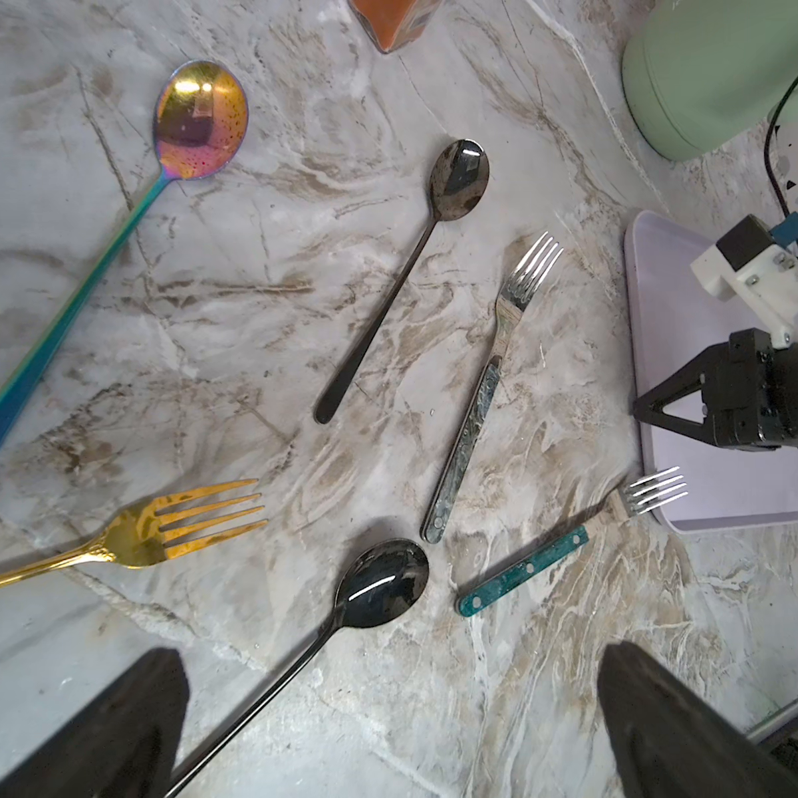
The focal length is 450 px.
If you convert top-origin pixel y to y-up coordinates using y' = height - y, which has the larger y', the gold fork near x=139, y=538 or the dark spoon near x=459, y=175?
the dark spoon
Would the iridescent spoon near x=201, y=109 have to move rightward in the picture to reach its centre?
yes
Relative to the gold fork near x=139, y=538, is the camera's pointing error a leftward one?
no
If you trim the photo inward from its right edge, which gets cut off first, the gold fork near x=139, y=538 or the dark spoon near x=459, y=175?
the dark spoon
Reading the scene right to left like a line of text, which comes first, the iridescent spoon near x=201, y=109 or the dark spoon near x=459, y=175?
the dark spoon
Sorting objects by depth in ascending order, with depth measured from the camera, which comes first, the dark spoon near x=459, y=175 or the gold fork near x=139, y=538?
the gold fork
